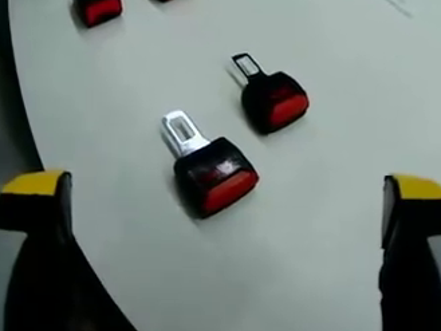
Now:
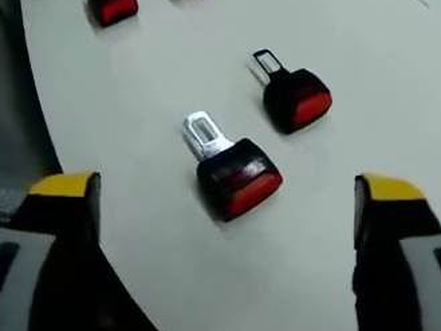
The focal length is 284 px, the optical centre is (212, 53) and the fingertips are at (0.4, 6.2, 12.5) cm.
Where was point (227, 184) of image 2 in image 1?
[204, 181]
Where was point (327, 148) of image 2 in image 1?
[306, 148]
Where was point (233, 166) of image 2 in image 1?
[210, 164]
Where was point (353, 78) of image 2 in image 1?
[333, 83]
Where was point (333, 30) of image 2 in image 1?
[313, 36]
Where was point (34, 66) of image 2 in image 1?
[18, 64]
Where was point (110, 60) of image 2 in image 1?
[93, 60]
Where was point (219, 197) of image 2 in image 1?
[195, 195]
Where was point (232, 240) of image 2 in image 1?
[209, 238]
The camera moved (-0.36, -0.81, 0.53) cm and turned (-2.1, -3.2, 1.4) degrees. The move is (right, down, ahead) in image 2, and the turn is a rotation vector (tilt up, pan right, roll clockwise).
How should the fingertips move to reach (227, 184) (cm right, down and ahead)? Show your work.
In image 1: (204, 181)
Lens distortion: too large to triangulate
Estimated depth ≈ 17.5 cm
Right of the camera ≈ 1.0 cm
Down from the camera ≈ 8.7 cm
From the fingertips = (right, down, depth) - fingertips = (1.0, 8.7, 17.5) - (0.4, 6.2, 12.5) = (0.6, 2.5, 5.0) cm
Is that point where the fingertips would close? no
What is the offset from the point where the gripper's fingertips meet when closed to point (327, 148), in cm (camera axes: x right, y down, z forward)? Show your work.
In image 1: (306, 148)
Lens distortion: too large to triangulate
Estimated depth ≈ 22.2 cm
Right of the camera ≈ 9.9 cm
Down from the camera ≈ 8.2 cm
From the fingertips = (right, down, depth) - fingertips = (9.9, 8.2, 22.2) - (0.4, 6.2, 12.5) = (9.5, 2.0, 9.7) cm
Is that point where the fingertips would close? no
